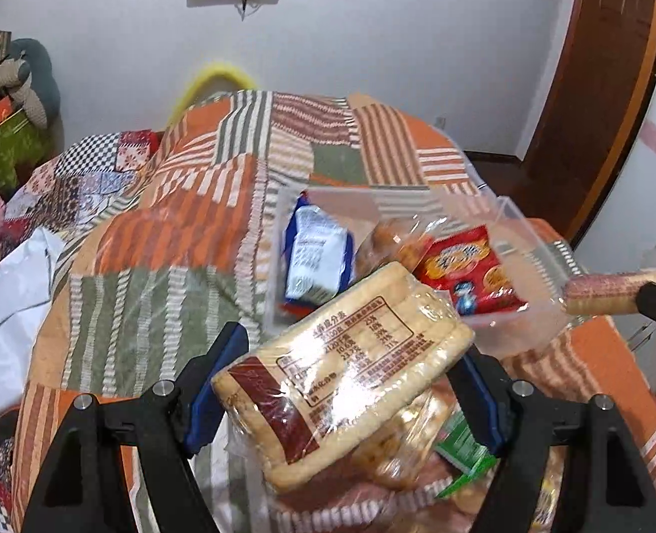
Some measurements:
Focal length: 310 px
Q: Let me know the depth of the spot at pixel (x=526, y=55).
A: ~133.8cm.
Q: Give a pixel on the red packet, and its distance along the optical axis in centimetres.
A: (x=469, y=272), 25.5cm
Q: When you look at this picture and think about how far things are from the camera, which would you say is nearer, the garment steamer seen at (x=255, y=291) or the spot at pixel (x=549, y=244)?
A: Not in view.
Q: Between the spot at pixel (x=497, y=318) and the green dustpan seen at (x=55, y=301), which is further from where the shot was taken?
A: No green dustpan visible.
Q: What is the depth value of the spot at pixel (x=360, y=23)?
A: ~111.9cm.
Q: what is the distance from camera to the blue-white packet seen at (x=314, y=257) minus the distance to the spot at pixel (x=447, y=448)
A: ~5.9cm.
